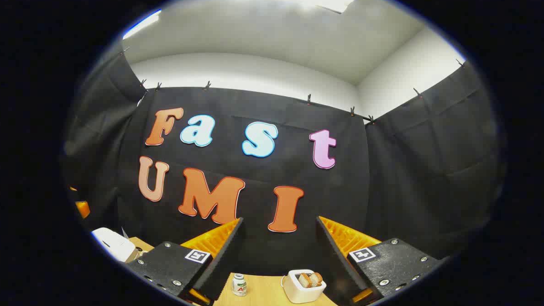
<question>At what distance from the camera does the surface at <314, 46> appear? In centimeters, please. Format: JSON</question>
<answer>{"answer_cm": 161.9}</answer>
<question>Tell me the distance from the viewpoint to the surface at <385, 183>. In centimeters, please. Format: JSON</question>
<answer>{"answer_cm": 66.1}</answer>
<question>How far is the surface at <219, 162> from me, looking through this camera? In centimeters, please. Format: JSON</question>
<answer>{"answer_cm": 76.0}</answer>
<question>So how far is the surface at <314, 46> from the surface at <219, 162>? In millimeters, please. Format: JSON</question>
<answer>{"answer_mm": 2326}</answer>
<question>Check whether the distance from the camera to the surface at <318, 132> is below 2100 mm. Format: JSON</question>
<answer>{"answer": true}</answer>
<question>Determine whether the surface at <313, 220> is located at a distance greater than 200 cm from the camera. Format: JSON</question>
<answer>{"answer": false}</answer>
